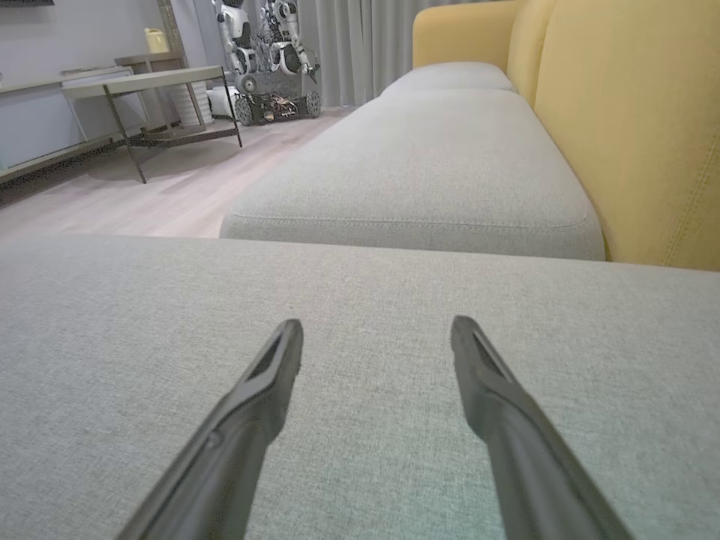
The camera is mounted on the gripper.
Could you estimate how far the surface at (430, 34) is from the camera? About 245.6 centimeters.
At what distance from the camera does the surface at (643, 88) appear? About 43.8 centimeters.
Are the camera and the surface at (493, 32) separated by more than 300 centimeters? No.
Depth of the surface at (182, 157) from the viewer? About 235.0 centimeters.
